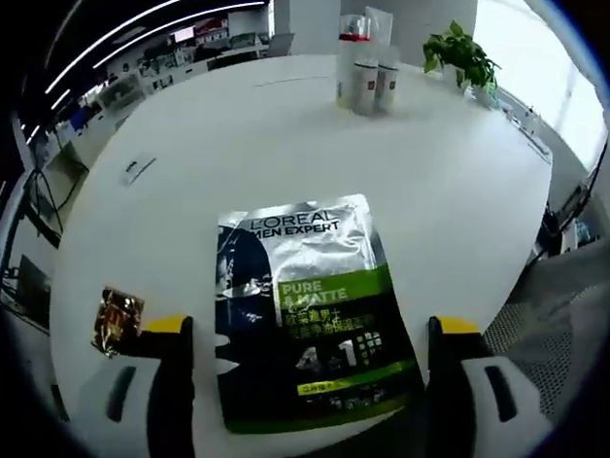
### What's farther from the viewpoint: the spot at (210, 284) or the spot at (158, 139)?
spot at (158, 139)

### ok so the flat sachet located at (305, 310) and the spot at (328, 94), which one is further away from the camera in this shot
spot at (328, 94)

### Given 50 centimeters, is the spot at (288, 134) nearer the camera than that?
Yes

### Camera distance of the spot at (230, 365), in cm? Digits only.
9.6

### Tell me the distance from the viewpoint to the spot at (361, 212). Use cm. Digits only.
15.7

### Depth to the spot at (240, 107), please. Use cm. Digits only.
30.3

